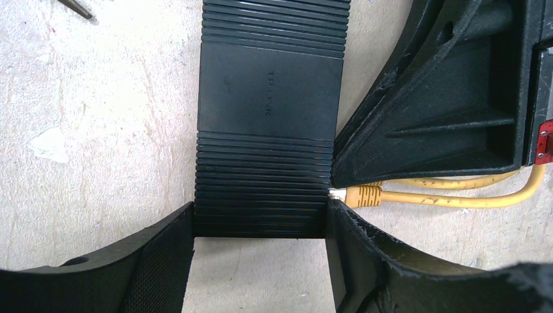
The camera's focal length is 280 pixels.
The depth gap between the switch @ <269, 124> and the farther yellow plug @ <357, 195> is 1.0in.
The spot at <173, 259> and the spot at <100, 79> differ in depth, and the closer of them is the spot at <173, 259>.
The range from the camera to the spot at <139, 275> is 2.9in.
